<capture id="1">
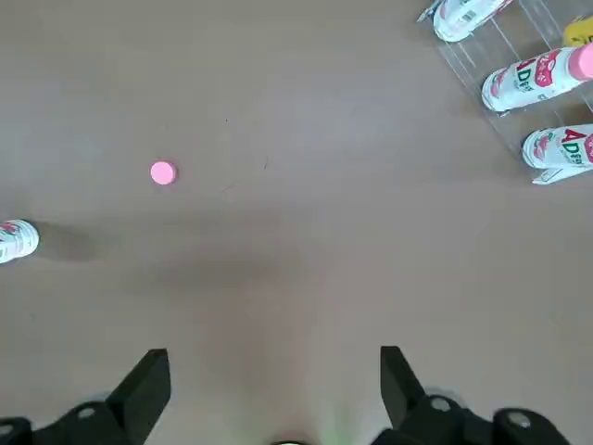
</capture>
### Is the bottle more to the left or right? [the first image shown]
Left

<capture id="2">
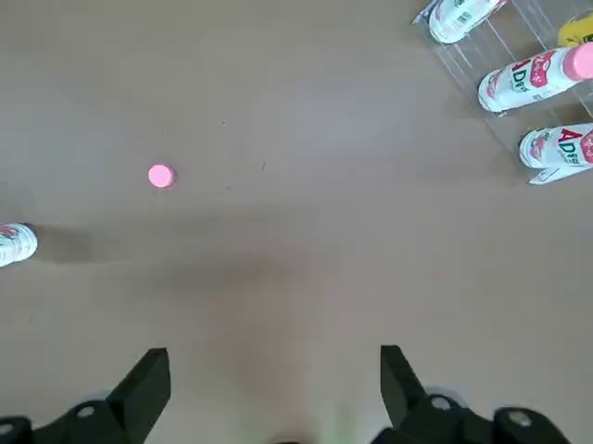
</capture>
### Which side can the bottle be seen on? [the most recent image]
Left

